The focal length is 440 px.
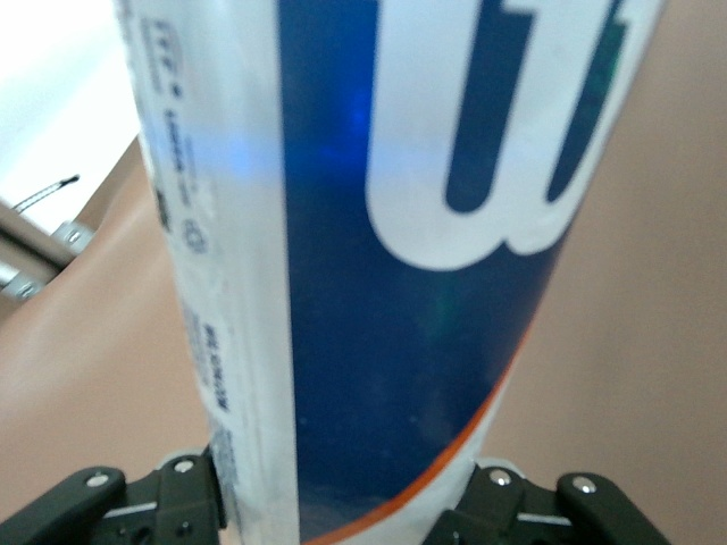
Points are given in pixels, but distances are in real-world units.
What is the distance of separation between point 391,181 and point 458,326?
2.7 cm

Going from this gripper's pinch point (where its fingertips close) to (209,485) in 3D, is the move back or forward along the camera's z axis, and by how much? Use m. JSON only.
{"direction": "back", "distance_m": 0.056}

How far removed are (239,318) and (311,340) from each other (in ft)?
0.04

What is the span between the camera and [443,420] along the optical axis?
0.270 ft

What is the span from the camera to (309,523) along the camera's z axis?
9.3 cm

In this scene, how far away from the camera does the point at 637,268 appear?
0.41 metres

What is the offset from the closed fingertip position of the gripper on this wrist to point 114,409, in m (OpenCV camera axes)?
(-0.193, 0.044, 0.186)

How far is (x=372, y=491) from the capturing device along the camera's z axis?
0.09m

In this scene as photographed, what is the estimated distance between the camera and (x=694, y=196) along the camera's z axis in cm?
43.9

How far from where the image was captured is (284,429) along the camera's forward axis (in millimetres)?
78

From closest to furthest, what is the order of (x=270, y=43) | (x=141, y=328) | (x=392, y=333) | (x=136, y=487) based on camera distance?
(x=270, y=43) < (x=392, y=333) < (x=136, y=487) < (x=141, y=328)

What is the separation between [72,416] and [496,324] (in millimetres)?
391

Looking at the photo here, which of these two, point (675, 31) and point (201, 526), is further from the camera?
point (675, 31)

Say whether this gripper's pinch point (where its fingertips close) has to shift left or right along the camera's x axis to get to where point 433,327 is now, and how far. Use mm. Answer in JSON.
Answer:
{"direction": "right", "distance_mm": 21}

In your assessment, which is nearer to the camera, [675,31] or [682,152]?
[682,152]

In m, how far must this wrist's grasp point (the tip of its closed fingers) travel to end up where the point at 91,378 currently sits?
0.30

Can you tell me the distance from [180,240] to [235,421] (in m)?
0.04

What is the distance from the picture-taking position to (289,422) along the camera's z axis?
3.04 inches

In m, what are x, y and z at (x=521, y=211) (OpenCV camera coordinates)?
(0.022, -0.009, 0.062)

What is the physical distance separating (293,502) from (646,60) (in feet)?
2.08

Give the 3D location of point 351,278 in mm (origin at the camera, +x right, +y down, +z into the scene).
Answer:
(-2, 0, 62)

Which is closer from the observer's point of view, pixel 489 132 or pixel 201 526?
pixel 489 132

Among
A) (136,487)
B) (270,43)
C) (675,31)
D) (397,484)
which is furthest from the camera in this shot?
(675,31)

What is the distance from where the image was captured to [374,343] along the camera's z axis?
0.07m

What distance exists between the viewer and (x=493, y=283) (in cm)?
6.7

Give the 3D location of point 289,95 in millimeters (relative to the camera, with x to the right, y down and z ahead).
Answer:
(-9, -21, 50)
